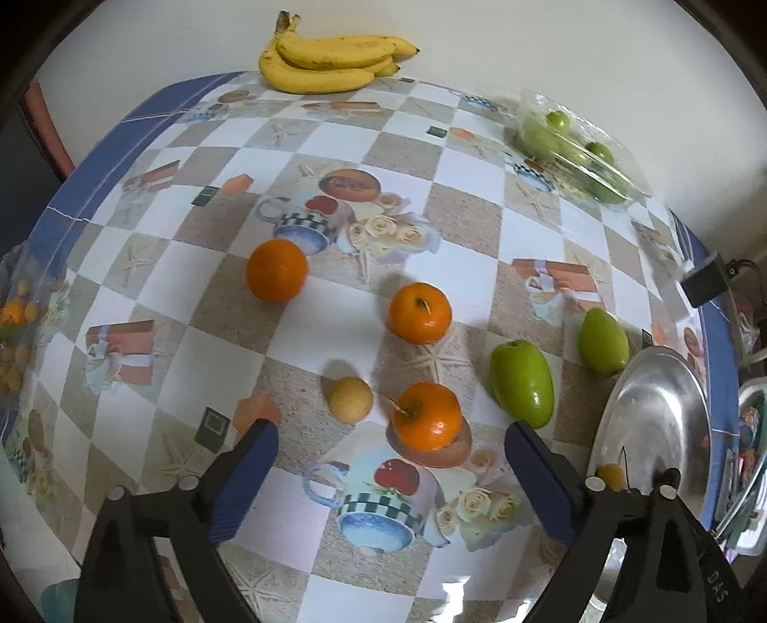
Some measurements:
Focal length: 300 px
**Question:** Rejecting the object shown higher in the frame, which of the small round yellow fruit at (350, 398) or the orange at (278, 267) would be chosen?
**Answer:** the small round yellow fruit

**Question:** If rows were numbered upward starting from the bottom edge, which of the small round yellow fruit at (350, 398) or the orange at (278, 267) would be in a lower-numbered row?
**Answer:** the small round yellow fruit

